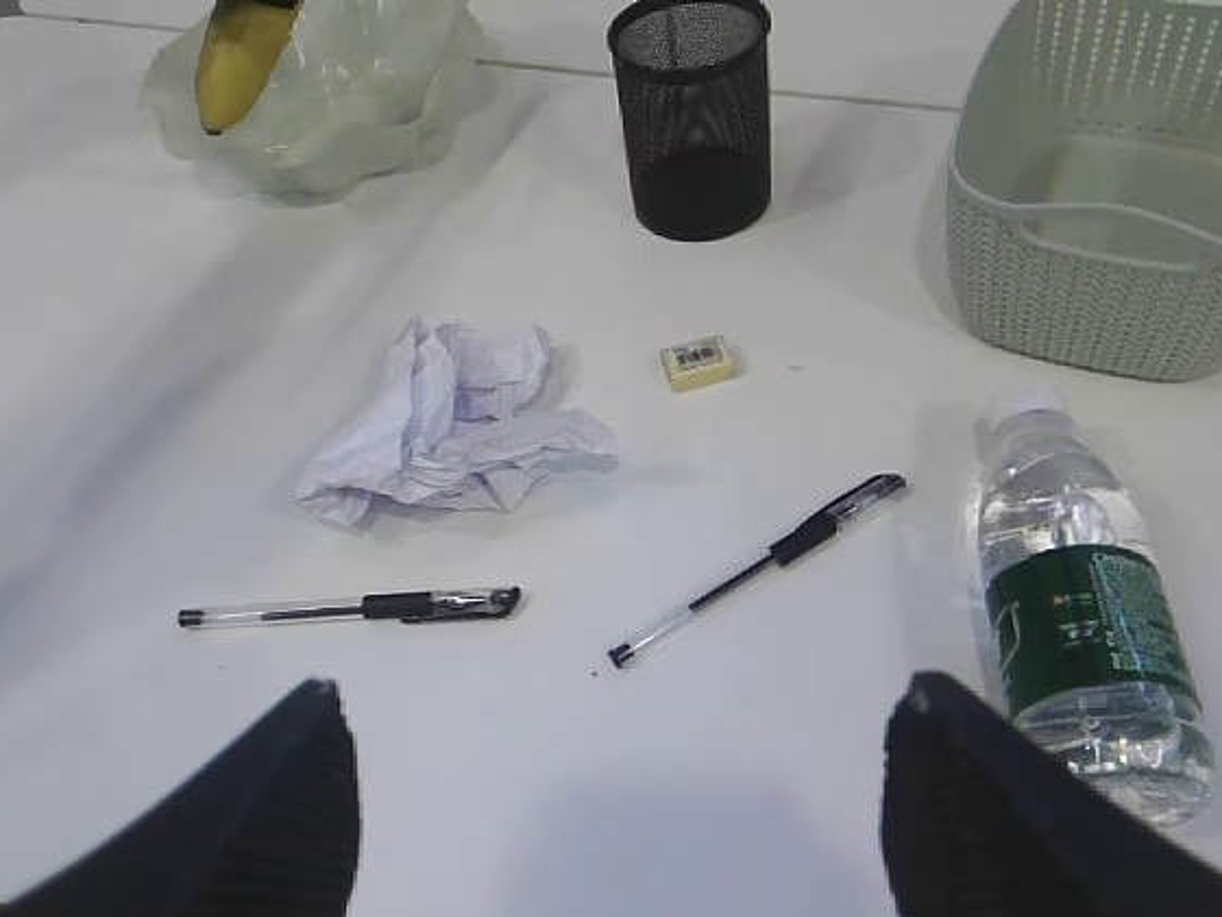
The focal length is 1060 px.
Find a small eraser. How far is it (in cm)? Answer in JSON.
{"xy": [702, 360], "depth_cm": 52.6}
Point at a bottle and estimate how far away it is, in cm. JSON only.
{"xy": [1094, 674], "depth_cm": 34.5}
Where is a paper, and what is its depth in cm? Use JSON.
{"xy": [447, 436], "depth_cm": 46.4}
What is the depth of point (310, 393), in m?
0.562
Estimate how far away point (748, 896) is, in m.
0.371
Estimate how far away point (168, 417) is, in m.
0.565
